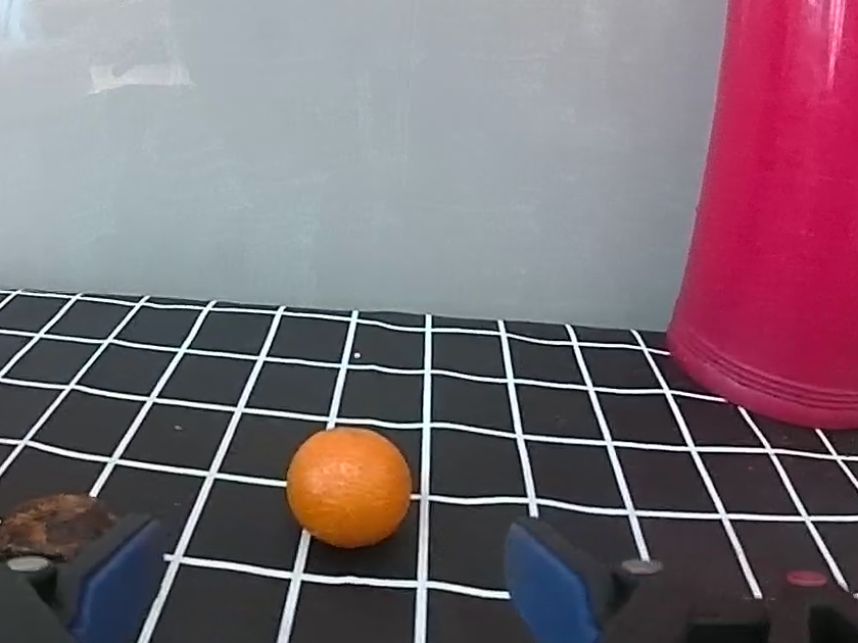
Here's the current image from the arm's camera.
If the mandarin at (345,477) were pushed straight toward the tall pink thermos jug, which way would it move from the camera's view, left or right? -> right
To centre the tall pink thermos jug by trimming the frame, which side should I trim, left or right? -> left
